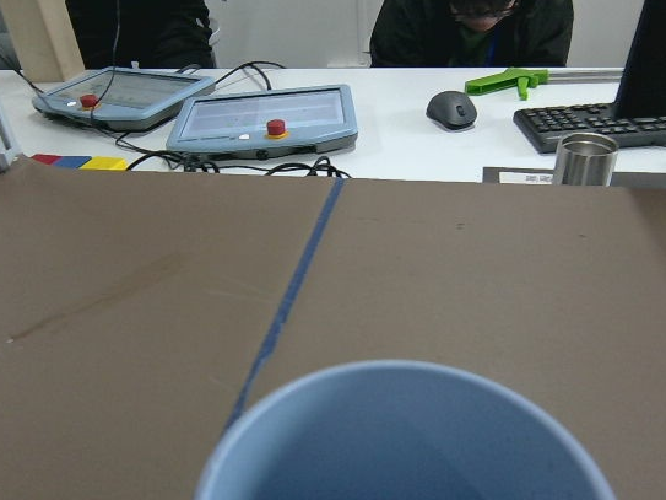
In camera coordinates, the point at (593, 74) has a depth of 1074 mm.
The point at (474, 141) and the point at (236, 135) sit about 367 mm from each other.
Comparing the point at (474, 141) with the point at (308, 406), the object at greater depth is the point at (474, 141).
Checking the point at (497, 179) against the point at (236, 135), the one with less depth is the point at (497, 179).
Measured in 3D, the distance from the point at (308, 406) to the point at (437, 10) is 1304 mm.
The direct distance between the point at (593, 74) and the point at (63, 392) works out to 1060 mm.
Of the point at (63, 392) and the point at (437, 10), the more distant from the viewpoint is the point at (437, 10).
